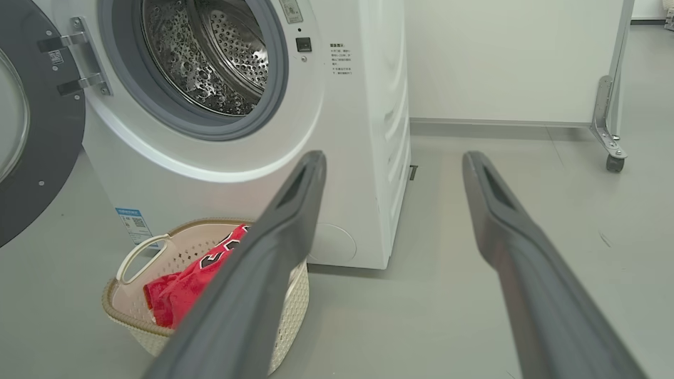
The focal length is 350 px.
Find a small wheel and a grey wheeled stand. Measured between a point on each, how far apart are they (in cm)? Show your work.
Small wheel: pixel (613, 163), depth ~ 96.8 cm
Grey wheeled stand: pixel (604, 91), depth ~ 104.1 cm
Difference across the image ~ 21.6 cm
Depth difference = 104.1 - 96.8 = 7.3 cm
Total distance = sqrt(difference across the image**2 + depth difference**2) = sqrt(21.6**2 + 7.3**2) = 22.8 cm
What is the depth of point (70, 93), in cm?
56.5
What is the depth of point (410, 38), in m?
1.091
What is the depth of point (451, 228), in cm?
83.6
